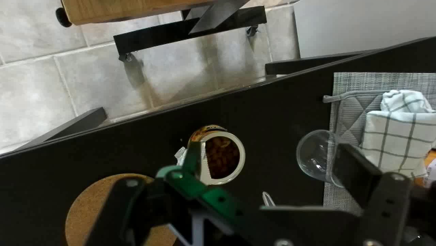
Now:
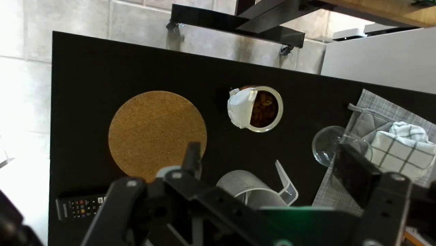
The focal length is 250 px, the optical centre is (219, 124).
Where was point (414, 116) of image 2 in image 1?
[405, 75]
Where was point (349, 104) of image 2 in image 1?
[324, 97]
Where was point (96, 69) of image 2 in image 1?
[23, 186]
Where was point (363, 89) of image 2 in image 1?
[335, 73]
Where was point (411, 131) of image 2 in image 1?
[406, 99]
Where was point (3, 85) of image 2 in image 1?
out of view
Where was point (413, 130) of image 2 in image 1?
[407, 97]
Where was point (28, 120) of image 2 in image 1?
hidden
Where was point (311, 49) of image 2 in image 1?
[279, 17]
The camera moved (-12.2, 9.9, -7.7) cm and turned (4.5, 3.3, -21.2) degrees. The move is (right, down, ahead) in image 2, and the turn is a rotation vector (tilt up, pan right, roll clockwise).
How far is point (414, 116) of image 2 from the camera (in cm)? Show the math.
In image 1: (405, 75)
Lens distortion: small
With the camera's turn undone = (405, 75) rotated by (-4.5, -3.3, 21.2) degrees = (385, 161)
Disparity in y = 161 - 116 = 45 px
Pixels from centre = 161 - 124 = 37 px
Depth = (focal length * move down - pixels from centre * move ahead) / disparity = (250 * 9.9 - 37 * (-7.7)) / 45 = (2475 - (-284.9)) / 45 = 2759.9 / 45 = 61.3 cm
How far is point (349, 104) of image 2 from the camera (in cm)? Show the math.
In image 1: (324, 97)
Lens distortion: small
With the camera's turn undone = (324, 97) rotated by (-4.5, -3.3, 21.2) degrees = (307, 153)
Disparity in y = 153 - 104 = 49 px
Pixels from centre = 153 - 124 = 29 px
Depth = (focal length * move down - pixels from centre * move ahead) / disparity = (250 * 9.9 - 29 * (-7.7)) / 49 = (2475 - (-223.3)) / 49 = 2698.3 / 49 = 55.1 cm
